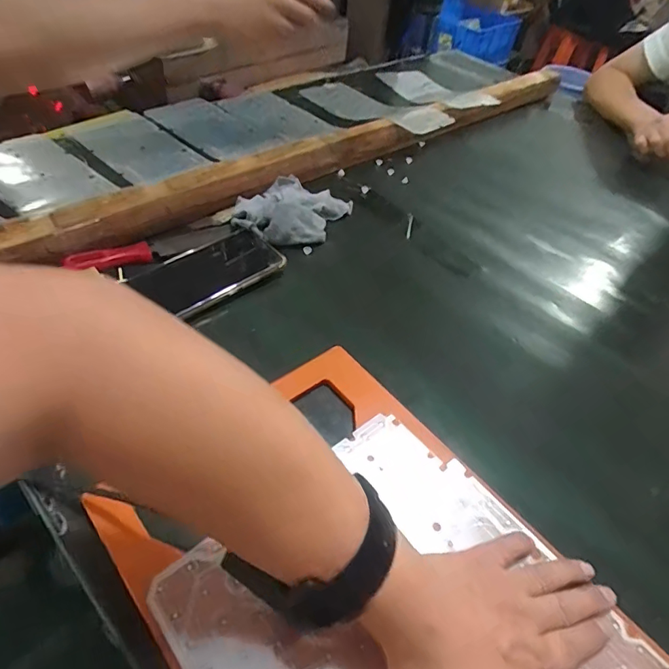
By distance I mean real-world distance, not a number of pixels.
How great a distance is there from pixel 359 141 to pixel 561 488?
0.530 metres

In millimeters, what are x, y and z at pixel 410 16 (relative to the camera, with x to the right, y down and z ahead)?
(194, -809, 1214)

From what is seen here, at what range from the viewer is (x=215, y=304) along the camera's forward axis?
0.477 meters

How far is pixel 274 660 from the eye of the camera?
0.926ft

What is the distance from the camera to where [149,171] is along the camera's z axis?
0.692 m

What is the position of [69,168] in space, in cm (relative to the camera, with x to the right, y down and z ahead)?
(-35.2, -22.0, 63.5)

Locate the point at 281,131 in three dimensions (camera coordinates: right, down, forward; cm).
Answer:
(-8.6, -33.2, 78.3)

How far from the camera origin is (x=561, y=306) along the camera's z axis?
0.605 m

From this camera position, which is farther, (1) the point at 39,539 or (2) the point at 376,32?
(2) the point at 376,32

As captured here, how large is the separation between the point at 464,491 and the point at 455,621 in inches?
4.60

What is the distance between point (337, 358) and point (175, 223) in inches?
10.44

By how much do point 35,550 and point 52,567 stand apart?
4.8cm

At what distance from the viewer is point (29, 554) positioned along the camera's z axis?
96.1cm

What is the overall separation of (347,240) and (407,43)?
95.7 cm

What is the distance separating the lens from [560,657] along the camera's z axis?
0.927 feet

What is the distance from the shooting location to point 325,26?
0.990 meters

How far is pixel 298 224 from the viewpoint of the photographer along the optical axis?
0.549 metres

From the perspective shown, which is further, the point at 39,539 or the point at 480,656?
the point at 39,539

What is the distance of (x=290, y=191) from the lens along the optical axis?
0.573 m

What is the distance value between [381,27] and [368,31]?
0.039 meters

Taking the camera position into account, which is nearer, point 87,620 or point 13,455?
point 13,455

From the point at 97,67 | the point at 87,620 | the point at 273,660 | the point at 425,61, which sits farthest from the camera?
the point at 425,61

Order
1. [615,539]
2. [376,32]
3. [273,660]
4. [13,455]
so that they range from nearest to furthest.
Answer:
[13,455] < [273,660] < [615,539] < [376,32]
